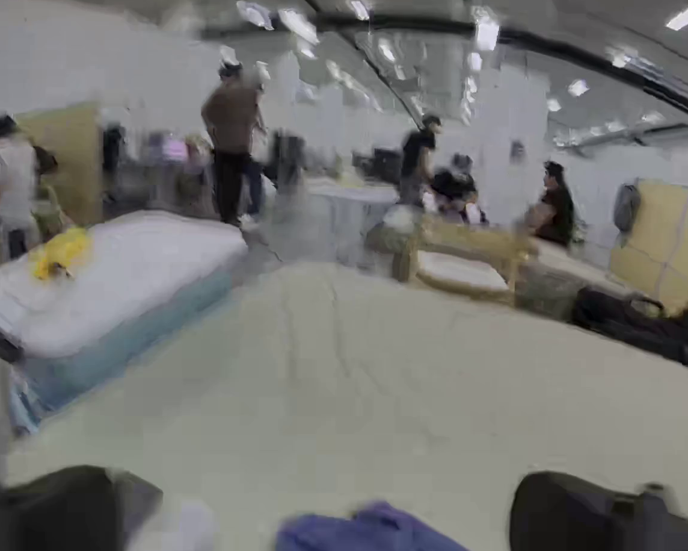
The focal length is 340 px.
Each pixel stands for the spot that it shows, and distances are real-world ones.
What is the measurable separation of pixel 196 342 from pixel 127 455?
31.7 cm

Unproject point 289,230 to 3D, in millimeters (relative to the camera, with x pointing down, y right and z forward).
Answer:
(-534, -633, 3964)

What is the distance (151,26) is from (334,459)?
6472mm

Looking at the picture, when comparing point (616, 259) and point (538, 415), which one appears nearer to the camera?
point (538, 415)

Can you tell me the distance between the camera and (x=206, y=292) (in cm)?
76.5

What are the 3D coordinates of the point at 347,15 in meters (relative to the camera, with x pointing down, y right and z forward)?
(-5.010, 0.176, 5.413)

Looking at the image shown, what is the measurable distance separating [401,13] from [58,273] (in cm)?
695.9

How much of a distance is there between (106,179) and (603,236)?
521.0 cm

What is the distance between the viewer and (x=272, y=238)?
3483 millimetres

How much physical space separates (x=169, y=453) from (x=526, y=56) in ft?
24.90

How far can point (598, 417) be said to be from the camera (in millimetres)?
608

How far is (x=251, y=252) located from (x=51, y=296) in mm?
2481

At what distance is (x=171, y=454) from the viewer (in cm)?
39.7

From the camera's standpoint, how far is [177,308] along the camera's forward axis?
0.66m

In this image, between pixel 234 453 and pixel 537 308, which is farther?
pixel 537 308

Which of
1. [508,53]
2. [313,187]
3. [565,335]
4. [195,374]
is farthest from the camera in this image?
[508,53]

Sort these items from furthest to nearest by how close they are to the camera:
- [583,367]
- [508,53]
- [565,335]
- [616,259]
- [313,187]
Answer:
[508,53] > [616,259] > [313,187] > [565,335] > [583,367]

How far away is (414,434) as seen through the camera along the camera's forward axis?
0.53 metres

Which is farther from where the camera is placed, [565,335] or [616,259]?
[616,259]

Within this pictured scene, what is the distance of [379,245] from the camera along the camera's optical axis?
2.24 m

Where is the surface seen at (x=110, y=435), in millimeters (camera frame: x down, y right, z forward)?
(236, -347, 393)

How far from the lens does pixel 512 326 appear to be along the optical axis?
1.01m

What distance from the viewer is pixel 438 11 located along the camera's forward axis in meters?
4.98
